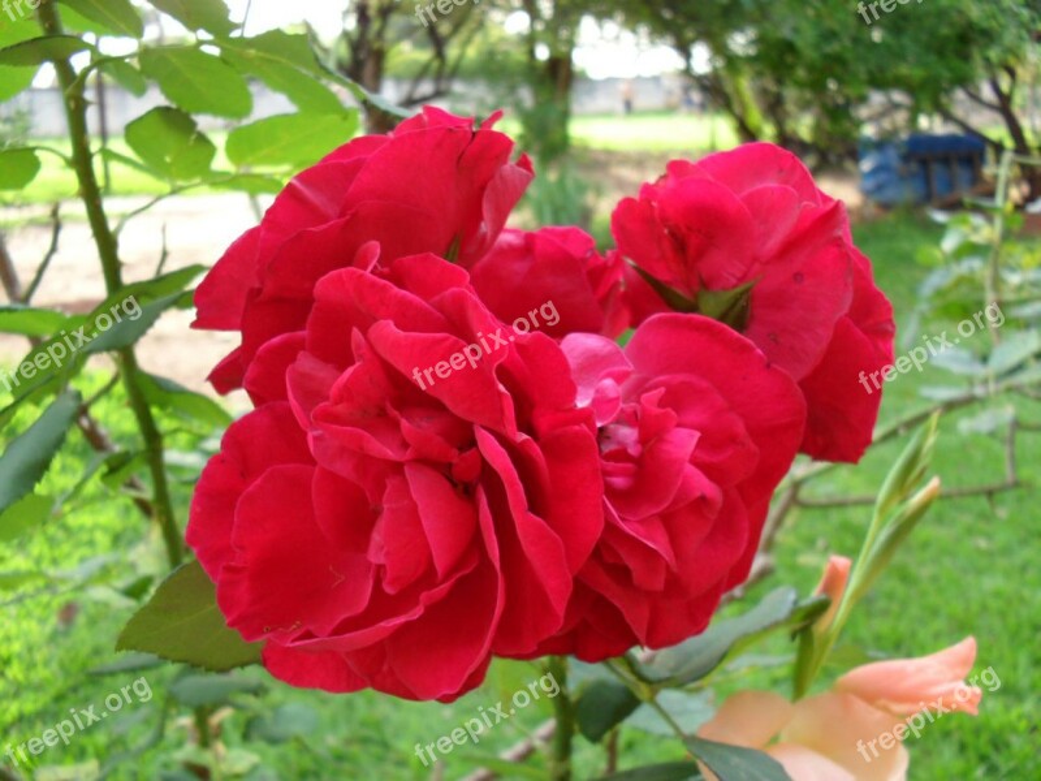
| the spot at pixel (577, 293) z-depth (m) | 0.347 |
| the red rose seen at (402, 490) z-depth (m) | 0.302 |
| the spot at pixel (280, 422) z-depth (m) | 0.313 |
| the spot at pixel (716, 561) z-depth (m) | 0.314 |
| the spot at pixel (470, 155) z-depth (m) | 0.329 |
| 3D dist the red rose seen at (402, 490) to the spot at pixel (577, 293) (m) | 0.073 |
